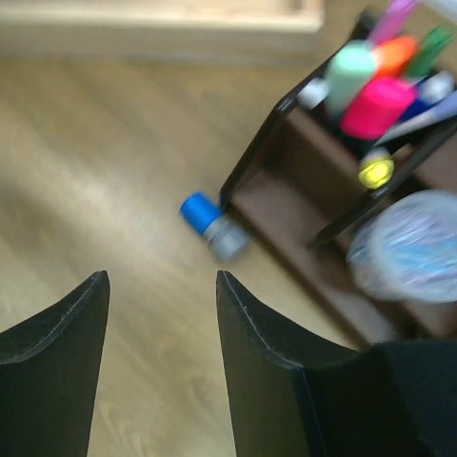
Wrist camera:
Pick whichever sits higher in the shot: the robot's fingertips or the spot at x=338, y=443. The robot's fingertips are higher in the shot.
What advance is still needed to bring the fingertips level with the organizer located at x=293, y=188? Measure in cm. I'd say 14.5 centimeters.
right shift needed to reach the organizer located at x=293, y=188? yes
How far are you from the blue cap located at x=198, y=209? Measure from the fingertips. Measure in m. The gap is 0.189 meters.
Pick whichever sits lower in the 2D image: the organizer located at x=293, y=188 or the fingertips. The fingertips are lower in the 2D image.
